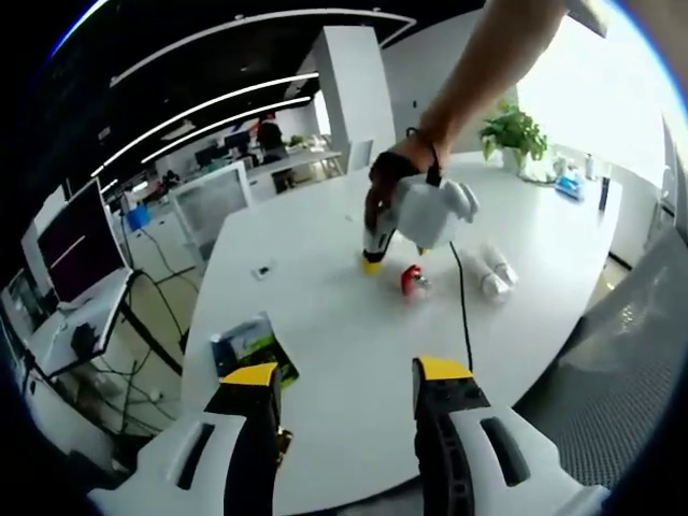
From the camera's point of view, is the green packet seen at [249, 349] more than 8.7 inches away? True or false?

true

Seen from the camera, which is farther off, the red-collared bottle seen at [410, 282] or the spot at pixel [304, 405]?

the red-collared bottle seen at [410, 282]

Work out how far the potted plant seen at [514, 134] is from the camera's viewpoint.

~28.5 inches

